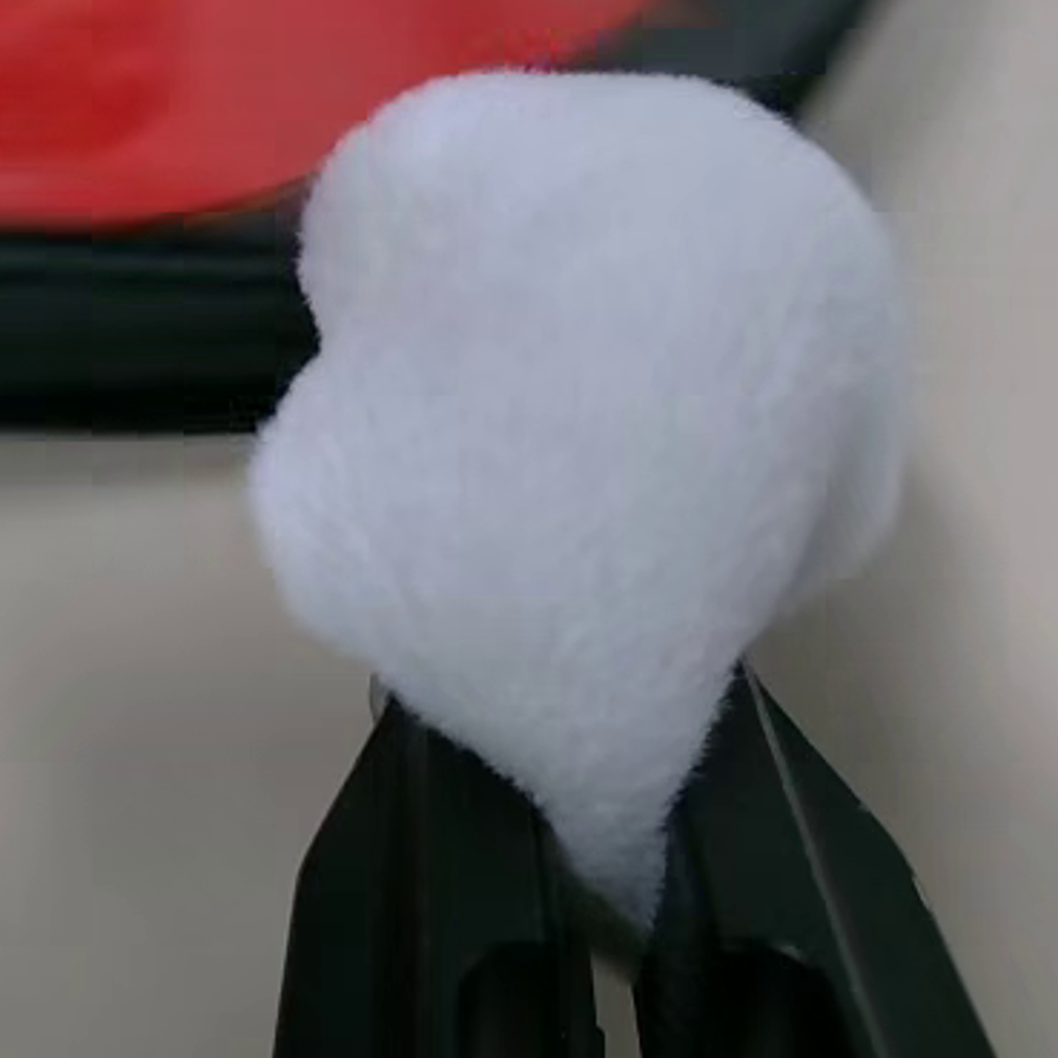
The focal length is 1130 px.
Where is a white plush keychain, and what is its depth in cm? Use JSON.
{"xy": [586, 434], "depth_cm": 6.2}
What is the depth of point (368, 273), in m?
0.069
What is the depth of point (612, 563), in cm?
6.2
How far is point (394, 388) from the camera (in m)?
0.066
